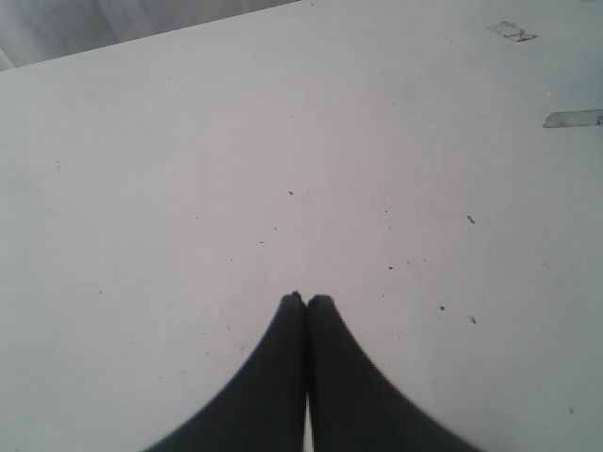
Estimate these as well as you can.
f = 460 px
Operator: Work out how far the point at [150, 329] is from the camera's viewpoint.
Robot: Roughly 31 cm
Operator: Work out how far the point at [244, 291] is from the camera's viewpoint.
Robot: Roughly 32 cm
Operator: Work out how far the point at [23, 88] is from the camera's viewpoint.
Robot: Roughly 64 cm
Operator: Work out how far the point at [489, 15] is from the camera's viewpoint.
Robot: Roughly 55 cm
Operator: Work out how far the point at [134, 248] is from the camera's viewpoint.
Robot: Roughly 38 cm
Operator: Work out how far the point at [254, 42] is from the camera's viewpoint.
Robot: Roughly 61 cm
